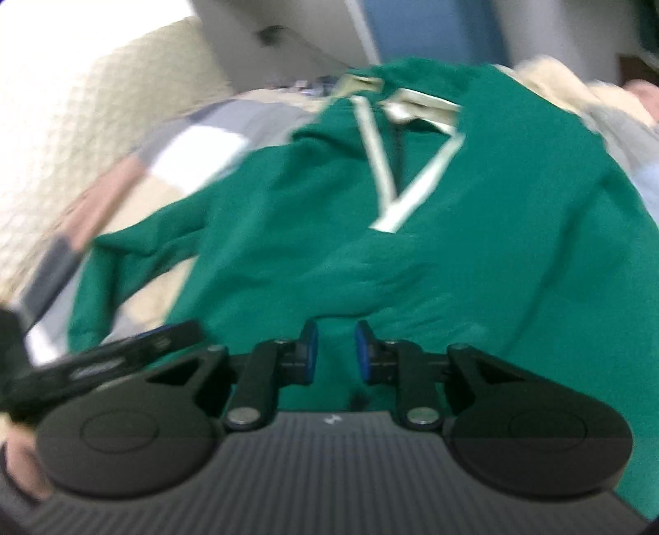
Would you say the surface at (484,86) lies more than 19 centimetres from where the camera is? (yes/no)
Yes
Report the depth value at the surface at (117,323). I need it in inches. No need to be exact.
14 inches
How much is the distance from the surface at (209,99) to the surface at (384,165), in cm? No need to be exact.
95 centimetres
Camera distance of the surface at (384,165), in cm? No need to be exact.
37 centimetres
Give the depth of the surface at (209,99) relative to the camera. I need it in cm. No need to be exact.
98 centimetres
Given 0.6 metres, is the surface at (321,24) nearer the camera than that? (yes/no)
No
